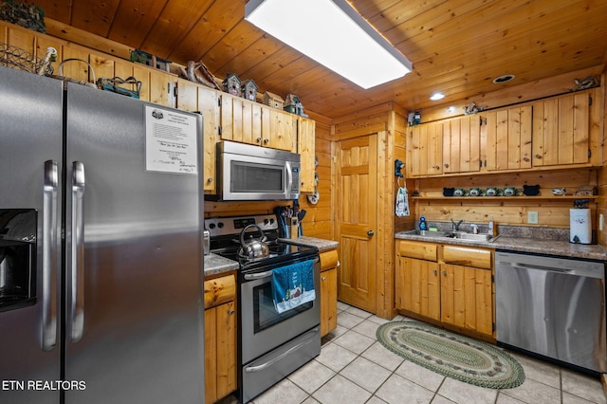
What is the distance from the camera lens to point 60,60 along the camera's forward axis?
1394mm

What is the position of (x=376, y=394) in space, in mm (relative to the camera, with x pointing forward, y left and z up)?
(1835, -510, -1351)

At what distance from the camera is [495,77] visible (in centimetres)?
242

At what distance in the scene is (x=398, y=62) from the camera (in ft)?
6.09

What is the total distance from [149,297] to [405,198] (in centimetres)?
266

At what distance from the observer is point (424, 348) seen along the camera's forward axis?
238 centimetres

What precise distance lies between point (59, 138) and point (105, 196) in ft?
0.84

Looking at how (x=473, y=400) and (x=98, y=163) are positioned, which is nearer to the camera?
(x=98, y=163)

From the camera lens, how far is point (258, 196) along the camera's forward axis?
217 cm

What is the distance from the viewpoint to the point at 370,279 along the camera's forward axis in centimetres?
315

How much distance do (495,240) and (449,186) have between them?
0.84m

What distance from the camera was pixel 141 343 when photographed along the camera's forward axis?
1.17 meters

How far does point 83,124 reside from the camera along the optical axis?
3.39 feet

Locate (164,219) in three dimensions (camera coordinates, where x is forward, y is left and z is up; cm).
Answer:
(124, 66, -8)

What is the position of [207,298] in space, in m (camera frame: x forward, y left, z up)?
(1.58, 0.58, -0.58)

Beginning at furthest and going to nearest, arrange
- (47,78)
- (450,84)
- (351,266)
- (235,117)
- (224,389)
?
(351,266)
(450,84)
(235,117)
(224,389)
(47,78)

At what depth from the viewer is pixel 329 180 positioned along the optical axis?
353cm

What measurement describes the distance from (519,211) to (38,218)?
3.67 m

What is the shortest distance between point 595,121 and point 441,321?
7.35ft

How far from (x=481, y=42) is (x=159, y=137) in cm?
221

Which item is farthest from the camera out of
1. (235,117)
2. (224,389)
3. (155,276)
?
(235,117)

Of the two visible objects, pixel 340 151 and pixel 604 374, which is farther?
pixel 340 151

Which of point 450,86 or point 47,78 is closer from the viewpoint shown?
point 47,78
